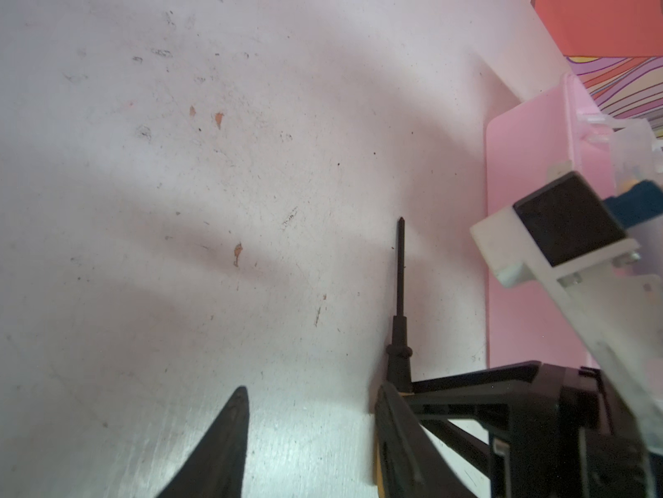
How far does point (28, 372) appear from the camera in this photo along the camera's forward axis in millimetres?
87

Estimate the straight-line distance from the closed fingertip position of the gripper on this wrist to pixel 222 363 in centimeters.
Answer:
5.3

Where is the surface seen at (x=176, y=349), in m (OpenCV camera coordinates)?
(-0.067, 0.040, 0.115)

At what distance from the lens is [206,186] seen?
129mm

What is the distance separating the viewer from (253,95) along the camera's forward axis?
149 mm

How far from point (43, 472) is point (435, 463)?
12.5 centimetres

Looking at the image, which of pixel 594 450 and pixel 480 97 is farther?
pixel 480 97

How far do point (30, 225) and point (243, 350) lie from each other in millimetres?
93

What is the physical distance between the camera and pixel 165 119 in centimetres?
12.1

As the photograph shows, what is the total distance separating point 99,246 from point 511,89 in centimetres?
44.9

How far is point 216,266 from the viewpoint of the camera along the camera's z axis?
0.13 m

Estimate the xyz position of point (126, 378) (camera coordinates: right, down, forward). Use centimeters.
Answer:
(-8.0, 4.7, 10.3)

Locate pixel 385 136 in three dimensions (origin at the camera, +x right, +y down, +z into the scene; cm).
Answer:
(3.9, -7.9, 21.0)

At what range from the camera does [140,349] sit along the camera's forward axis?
107 millimetres

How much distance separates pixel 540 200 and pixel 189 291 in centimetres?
15.7

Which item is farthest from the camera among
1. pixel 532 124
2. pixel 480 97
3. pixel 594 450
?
pixel 480 97

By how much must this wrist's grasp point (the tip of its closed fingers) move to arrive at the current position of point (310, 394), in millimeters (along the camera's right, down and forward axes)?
(-4, 23, 55)

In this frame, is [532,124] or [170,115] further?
[532,124]

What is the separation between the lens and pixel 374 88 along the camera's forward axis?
0.686 ft

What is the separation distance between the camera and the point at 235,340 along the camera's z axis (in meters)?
0.13

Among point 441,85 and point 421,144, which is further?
point 441,85

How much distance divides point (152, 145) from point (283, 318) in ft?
0.32

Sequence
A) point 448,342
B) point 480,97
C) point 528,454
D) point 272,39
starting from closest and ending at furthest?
point 528,454, point 272,39, point 448,342, point 480,97

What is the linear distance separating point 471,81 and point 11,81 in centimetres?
35.4

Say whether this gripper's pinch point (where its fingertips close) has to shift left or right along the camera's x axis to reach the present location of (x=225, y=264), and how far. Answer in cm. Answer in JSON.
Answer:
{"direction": "left", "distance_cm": 4.3}

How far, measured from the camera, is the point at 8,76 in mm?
91

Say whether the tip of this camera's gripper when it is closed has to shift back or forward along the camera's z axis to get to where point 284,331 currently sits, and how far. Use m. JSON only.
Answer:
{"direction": "forward", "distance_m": 0.050}
